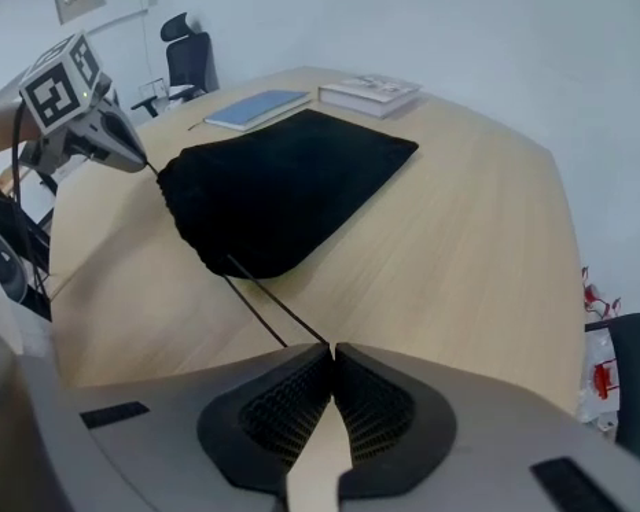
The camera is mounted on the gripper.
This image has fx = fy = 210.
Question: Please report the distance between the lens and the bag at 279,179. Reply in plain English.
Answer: In camera coordinates, the bag at 279,179 has a depth of 24.4 cm.

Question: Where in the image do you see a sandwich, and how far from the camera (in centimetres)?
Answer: The camera can't see the sandwich from here.

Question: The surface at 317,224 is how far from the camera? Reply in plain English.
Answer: Seen from the camera, the surface at 317,224 lies at a depth of 20.9 cm.

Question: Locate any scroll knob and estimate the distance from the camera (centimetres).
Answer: This photo doesn't show any scroll knob.

